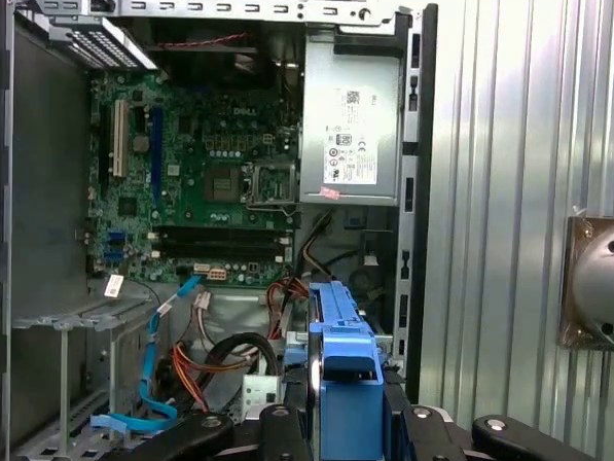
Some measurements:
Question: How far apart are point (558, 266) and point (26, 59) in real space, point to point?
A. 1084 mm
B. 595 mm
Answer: B

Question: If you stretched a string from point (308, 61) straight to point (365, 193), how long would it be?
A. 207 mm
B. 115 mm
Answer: B

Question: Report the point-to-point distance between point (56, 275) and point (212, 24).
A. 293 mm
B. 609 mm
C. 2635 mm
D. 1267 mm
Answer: A

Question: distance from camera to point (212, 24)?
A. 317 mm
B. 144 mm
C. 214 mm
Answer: A

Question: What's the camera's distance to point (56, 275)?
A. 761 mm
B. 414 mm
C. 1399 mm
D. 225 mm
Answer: B

